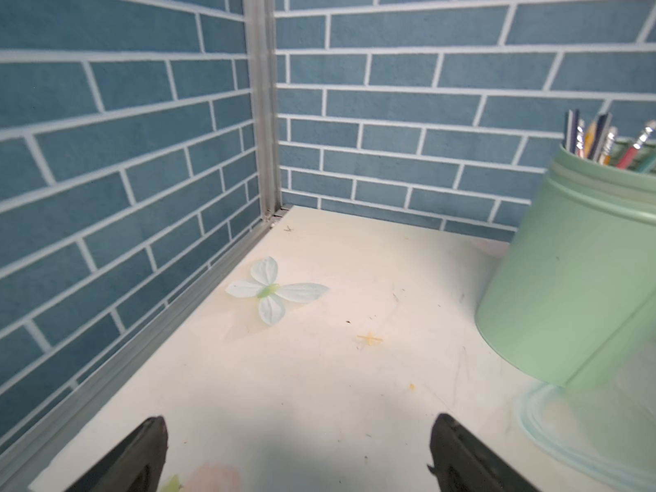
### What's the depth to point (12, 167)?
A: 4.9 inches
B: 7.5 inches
B

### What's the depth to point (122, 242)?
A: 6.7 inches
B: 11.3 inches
B

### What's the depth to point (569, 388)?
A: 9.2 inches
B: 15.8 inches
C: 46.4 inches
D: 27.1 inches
A

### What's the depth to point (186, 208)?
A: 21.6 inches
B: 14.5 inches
B

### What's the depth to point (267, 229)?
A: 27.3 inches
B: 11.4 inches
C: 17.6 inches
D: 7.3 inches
C

